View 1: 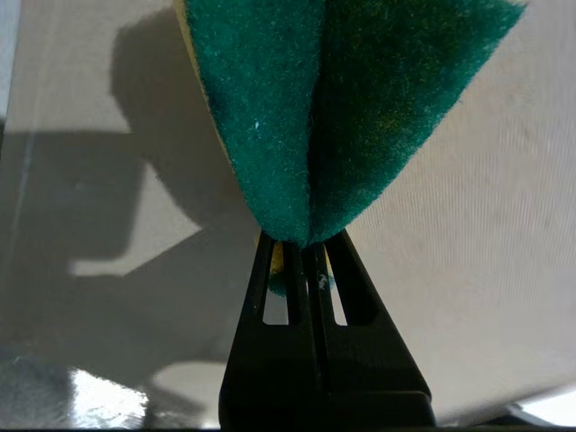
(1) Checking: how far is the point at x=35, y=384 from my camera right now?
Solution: Roughly 48.3 cm
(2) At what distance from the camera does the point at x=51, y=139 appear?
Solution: Roughly 35.3 cm
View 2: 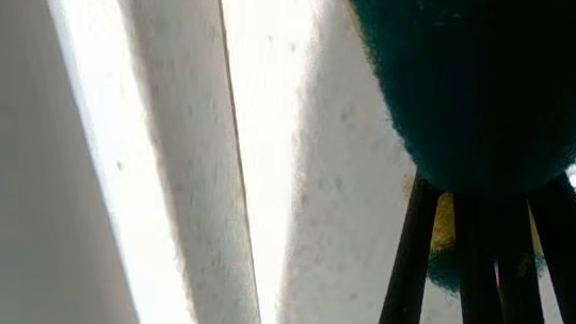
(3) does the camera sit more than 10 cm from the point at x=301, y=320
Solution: Yes
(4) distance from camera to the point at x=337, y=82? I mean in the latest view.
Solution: Roughly 19.2 cm
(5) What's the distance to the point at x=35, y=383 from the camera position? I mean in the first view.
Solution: Roughly 48.3 cm
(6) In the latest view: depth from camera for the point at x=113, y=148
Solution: Roughly 17.4 cm
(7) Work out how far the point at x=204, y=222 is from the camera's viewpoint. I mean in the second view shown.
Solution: Roughly 20.3 cm
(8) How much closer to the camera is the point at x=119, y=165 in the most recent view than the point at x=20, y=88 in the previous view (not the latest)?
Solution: 17.4 cm
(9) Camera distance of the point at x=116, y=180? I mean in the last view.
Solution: Roughly 18.1 cm
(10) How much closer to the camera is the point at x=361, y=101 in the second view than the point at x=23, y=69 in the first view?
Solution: 16.3 cm
